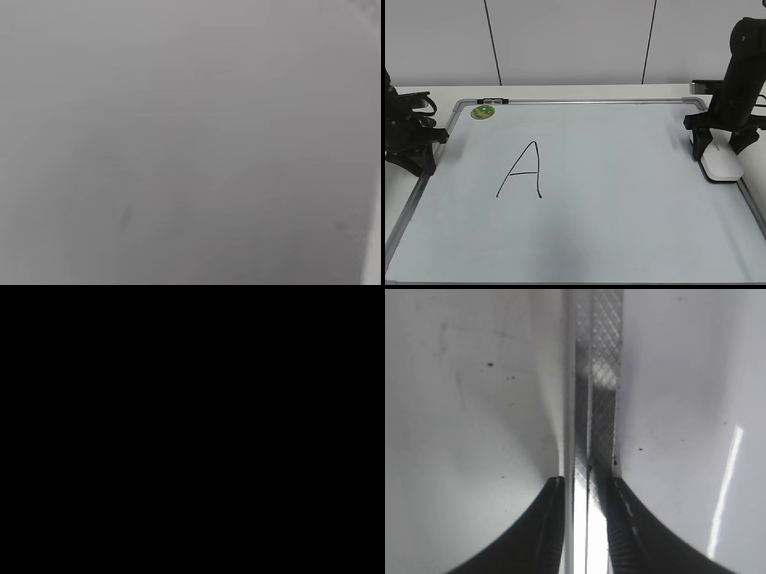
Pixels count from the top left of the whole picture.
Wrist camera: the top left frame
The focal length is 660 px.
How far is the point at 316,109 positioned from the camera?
92mm

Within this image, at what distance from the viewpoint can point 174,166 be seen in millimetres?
91

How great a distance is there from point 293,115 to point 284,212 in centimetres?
1.4

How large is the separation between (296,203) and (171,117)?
0.071 ft

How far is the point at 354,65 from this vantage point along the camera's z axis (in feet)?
0.299

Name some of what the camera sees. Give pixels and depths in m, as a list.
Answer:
- eraser [139, 198]: 0.091 m

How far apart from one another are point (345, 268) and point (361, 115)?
22 millimetres

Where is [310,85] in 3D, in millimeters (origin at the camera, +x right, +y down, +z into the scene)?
(16, -8, 91)

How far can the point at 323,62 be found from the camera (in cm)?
9.1

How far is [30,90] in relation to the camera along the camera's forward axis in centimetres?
8.7

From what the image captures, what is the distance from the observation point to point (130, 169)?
0.090 metres

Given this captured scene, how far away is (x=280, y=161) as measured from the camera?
93mm

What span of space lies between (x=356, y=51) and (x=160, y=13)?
0.026m

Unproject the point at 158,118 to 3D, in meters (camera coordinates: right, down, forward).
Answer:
(-0.004, -0.003, 0.089)

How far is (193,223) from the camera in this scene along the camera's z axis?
0.093 m
